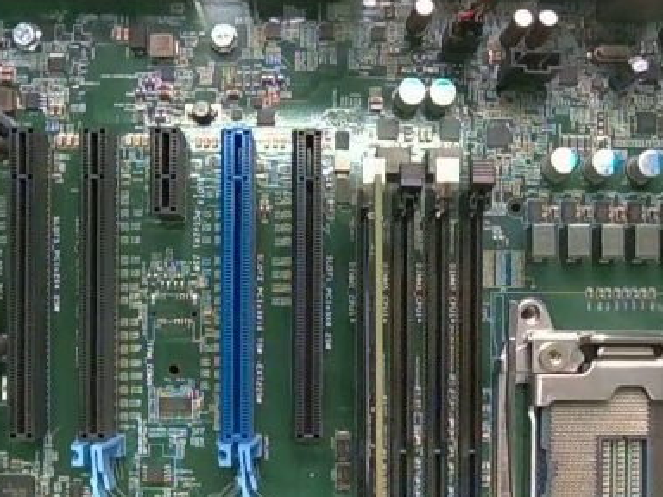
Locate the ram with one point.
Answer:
(382, 349)

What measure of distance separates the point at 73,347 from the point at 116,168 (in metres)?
0.055

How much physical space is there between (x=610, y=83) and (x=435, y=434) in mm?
121

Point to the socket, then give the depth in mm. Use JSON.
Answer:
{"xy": [622, 466], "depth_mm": 200}

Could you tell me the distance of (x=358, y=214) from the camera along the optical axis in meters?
0.208

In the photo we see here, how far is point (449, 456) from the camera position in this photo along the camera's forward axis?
0.200 meters

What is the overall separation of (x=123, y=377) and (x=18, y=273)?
4.3 centimetres

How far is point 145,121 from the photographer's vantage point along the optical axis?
21.0 cm

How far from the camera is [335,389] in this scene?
203mm

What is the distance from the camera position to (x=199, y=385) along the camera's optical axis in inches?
7.95

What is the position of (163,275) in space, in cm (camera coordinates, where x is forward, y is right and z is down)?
(20.5, -5.1, 0.8)

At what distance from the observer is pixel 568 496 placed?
0.198 metres

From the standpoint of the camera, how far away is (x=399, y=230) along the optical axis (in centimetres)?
20.6

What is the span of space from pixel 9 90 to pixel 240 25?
0.236 feet

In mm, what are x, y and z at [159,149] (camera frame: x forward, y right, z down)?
(201, -50, -28)

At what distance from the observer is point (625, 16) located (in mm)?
215
